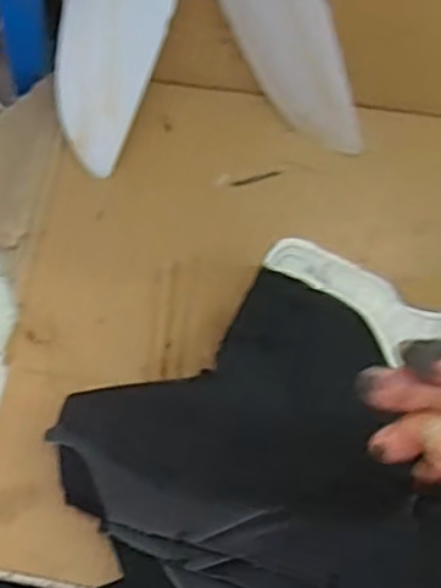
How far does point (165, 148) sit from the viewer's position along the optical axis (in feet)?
1.880

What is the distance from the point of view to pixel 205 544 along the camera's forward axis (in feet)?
1.181

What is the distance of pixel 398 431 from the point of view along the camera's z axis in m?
0.287

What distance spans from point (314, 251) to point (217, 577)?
0.210 meters

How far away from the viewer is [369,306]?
0.449 m

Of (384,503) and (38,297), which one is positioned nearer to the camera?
(384,503)

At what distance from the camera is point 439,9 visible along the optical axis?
1.913 ft

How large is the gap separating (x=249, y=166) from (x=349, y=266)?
0.140 metres

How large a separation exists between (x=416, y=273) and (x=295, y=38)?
0.587ft

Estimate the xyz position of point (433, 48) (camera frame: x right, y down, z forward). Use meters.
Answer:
(0.154, -0.176, 0.600)

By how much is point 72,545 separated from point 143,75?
1.064ft

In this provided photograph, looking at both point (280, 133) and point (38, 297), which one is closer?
point (38, 297)

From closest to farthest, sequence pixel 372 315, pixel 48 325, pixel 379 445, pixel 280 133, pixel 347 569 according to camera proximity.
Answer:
1. pixel 379 445
2. pixel 347 569
3. pixel 372 315
4. pixel 48 325
5. pixel 280 133

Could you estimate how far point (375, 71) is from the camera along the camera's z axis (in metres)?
0.607

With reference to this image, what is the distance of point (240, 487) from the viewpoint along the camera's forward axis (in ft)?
1.233

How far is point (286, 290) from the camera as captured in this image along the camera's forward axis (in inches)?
18.01

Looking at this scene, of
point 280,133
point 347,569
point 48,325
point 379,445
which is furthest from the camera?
point 280,133

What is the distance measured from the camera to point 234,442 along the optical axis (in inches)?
15.49

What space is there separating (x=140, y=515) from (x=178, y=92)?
35.5cm

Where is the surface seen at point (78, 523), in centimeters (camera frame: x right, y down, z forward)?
(-8.8, 14.2, 43.1)

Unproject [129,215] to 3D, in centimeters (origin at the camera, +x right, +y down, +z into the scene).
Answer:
(-6.6, -5.5, 53.7)

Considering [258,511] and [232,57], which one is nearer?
[258,511]
